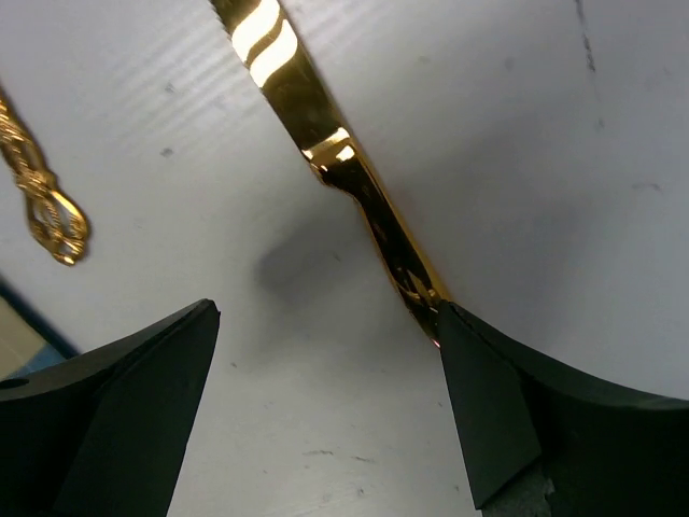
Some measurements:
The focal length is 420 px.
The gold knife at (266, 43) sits 3.6 inches from the gripper's fingertips.
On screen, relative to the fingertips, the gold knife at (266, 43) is higher.
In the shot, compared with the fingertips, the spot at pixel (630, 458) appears lower.
